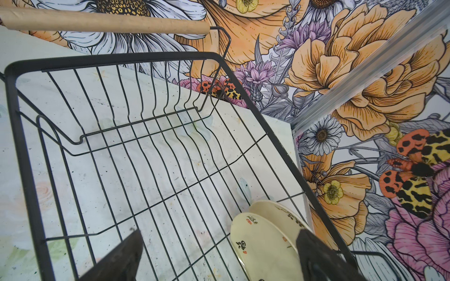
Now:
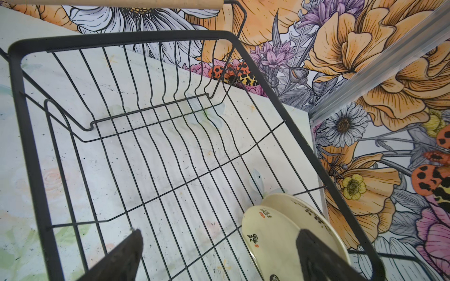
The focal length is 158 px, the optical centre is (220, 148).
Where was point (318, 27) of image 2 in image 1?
[294, 50]
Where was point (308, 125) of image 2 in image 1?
[291, 136]
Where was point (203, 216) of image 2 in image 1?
[192, 225]
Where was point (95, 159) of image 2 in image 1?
[84, 172]
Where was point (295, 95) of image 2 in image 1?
[278, 108]
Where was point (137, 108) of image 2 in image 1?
[127, 121]
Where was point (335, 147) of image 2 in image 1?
[316, 155]
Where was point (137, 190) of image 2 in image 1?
[127, 202]
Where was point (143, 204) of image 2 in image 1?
[133, 215]
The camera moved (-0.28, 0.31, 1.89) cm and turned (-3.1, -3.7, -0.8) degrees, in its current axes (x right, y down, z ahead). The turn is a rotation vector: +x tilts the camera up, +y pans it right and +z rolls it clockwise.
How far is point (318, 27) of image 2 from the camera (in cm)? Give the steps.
In image 1: (294, 50)
Lens distortion: small, but non-square pixels can throw off triangulation
Estimated depth ≈ 33.4 cm
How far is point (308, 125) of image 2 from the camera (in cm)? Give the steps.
In image 1: (291, 136)
Lens distortion: small
Corrected for the turn = (291, 136) rotated by (3.1, 3.7, 0.8) degrees = (304, 128)
Parallax in x = 304 - 308 = -4 px, too small to triangulate
Estimated depth ≈ 49.9 cm
